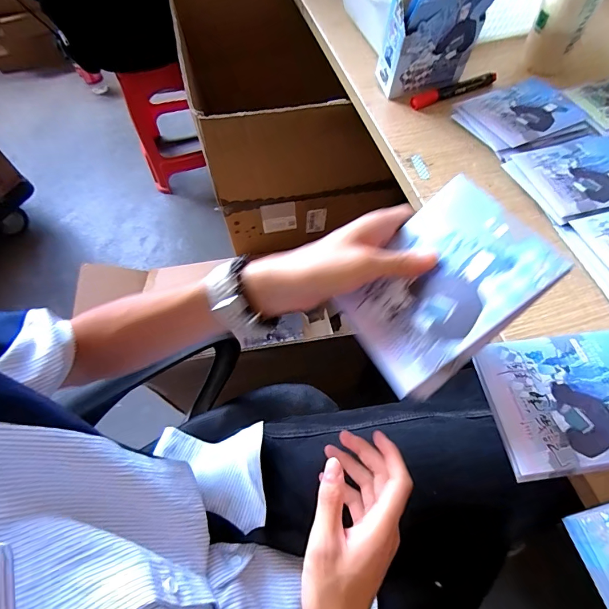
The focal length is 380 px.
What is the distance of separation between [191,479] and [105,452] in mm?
103

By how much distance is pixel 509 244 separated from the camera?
0.27 metres

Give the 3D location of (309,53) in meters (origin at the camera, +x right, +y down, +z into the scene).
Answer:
(0.015, -0.680, 1.024)

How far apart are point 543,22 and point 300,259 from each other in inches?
21.12

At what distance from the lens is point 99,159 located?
1730 millimetres

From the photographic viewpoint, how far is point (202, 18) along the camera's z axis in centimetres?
93.0

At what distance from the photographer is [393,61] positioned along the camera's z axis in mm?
521

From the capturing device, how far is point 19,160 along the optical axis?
5.923 ft

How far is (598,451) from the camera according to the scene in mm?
294

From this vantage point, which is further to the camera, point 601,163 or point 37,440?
point 601,163

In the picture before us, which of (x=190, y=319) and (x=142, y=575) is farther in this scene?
(x=190, y=319)

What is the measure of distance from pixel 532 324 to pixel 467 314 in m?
0.16

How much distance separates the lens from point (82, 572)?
0.26 m

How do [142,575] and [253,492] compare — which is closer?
[142,575]

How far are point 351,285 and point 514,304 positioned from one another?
0.376 feet

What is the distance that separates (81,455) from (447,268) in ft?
1.04

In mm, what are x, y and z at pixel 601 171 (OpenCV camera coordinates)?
(357, -160, 454)

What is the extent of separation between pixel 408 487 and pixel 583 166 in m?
0.43

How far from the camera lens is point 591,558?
0.27 meters

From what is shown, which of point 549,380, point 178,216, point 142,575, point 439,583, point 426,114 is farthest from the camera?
point 178,216

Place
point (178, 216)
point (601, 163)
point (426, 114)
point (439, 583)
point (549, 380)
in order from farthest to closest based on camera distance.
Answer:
point (178, 216), point (426, 114), point (601, 163), point (439, 583), point (549, 380)

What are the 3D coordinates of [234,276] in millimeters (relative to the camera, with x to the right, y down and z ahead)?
(-58, -23, 311)

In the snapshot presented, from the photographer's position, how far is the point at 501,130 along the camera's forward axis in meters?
0.49
